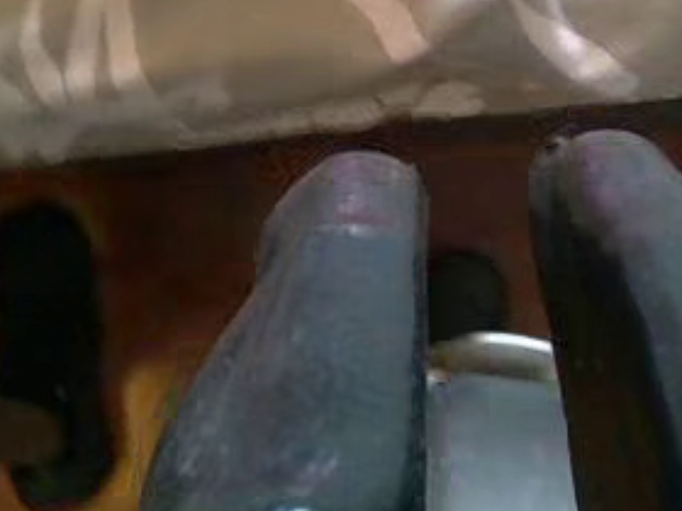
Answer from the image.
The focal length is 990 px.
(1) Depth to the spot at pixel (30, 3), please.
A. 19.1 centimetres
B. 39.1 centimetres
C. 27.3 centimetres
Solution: C.
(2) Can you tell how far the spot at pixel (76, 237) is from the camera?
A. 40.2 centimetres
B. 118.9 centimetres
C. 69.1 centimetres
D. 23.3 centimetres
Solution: C.
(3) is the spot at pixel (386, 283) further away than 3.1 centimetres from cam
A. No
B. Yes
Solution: B.
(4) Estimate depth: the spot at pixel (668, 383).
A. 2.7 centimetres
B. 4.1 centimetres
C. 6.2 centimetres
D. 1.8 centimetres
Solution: C.
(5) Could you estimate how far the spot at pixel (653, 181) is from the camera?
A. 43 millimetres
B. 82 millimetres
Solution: B.
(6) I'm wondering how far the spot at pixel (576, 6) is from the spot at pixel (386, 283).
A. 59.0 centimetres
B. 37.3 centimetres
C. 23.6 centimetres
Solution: C.
